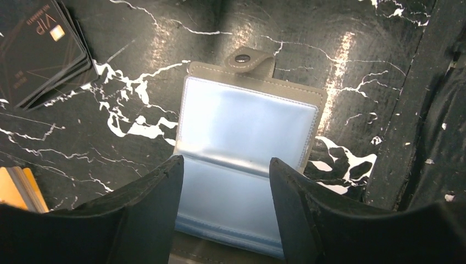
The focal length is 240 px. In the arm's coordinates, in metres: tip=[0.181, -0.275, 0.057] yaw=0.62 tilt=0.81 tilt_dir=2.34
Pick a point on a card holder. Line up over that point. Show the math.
Card holder: pixel (251, 114)
Going straight down, the gripper lands at: (230, 155)
Gap right in the picture ≈ 0.015 m
Gap up in the picture ≈ 0.031 m
Picture right, in the arm's axes = (cos(yaw), sin(yaw)) = (cos(0.62), sin(0.62)) = (0.814, 0.581)
Picture up, in the arm's axes = (-sin(yaw), cos(yaw)) = (-0.581, 0.814)
Move = gap right × picture right + gap up × picture up = 0.015 × (0.814, 0.581) + 0.031 × (-0.581, 0.814) = (-0.006, 0.034) m
Goal = tip + move = (0.181, -0.275) + (-0.006, 0.034) = (0.175, -0.241) m
Distance to move = √((-0.006)² + 0.034²) = 0.035 m
Already lined up (within 0.02 m)? 0.035 ≥ 0.02, so no
